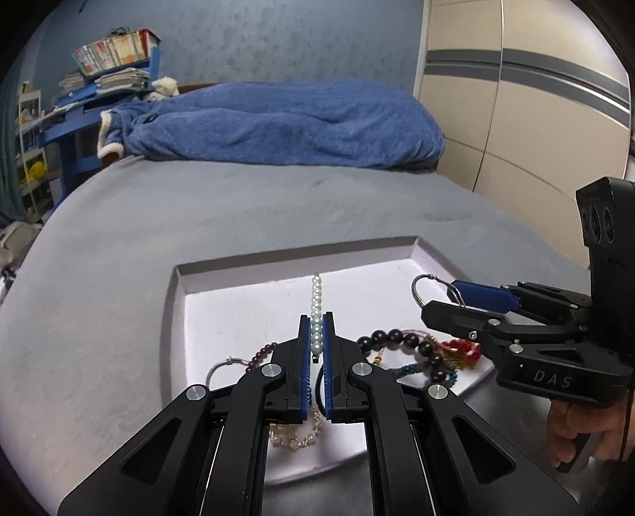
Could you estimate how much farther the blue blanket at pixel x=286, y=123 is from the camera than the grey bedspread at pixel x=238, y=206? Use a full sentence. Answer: Along the optical axis, the blue blanket at pixel x=286, y=123 is offset behind the grey bedspread at pixel x=238, y=206 by 36.0 centimeters.
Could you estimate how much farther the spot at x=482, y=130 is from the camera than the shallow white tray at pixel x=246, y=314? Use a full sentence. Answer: Along the optical axis, the spot at x=482, y=130 is offset behind the shallow white tray at pixel x=246, y=314 by 89.8 centimeters.
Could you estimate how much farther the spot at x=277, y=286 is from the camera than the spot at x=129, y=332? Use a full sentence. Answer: Along the optical axis, the spot at x=277, y=286 is offset behind the spot at x=129, y=332 by 7.8 centimeters.
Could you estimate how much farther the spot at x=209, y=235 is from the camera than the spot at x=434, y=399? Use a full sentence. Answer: Along the optical axis, the spot at x=209, y=235 is offset behind the spot at x=434, y=399 by 26.2 centimeters.
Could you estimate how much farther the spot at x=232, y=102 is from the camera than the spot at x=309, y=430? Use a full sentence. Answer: Along the optical axis, the spot at x=232, y=102 is offset behind the spot at x=309, y=430 by 70.1 centimeters.
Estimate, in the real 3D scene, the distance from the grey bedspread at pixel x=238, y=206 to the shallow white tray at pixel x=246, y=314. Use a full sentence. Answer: The shallow white tray at pixel x=246, y=314 lies at a distance from the grey bedspread at pixel x=238, y=206 of about 25.8 centimeters.
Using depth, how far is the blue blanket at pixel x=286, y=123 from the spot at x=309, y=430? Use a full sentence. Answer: distance from the blue blanket at pixel x=286, y=123 to the spot at x=309, y=430 is roughly 88.7 centimeters
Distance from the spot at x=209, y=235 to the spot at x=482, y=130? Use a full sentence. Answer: The spot at x=482, y=130 and the spot at x=209, y=235 sit about 162.9 centimeters from each other.
